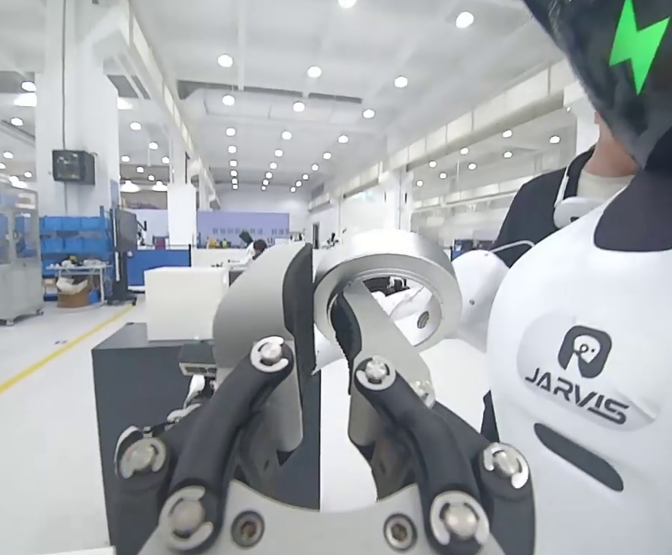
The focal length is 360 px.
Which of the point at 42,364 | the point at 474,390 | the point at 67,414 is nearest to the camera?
the point at 67,414

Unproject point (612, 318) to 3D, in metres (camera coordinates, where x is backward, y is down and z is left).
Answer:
(-0.227, 0.026, -0.175)

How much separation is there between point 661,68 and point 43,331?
6086 millimetres

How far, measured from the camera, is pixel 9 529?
139.6cm

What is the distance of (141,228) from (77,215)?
190.5 centimetres

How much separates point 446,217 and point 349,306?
28.360 feet

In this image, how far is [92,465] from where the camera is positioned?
1.918 metres

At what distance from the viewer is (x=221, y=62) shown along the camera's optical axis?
6.192 meters

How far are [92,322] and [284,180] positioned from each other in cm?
496.3

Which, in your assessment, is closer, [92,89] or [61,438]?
[61,438]

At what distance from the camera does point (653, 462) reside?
0.189 meters

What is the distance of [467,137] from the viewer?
760.5 centimetres

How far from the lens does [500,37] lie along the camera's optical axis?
5.531 meters

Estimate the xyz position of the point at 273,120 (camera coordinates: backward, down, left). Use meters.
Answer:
(-7.821, -3.443, 1.377)

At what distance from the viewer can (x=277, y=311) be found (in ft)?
0.327

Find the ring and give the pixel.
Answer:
(392,287)

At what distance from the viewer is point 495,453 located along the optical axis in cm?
7.6

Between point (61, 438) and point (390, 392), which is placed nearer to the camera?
point (390, 392)
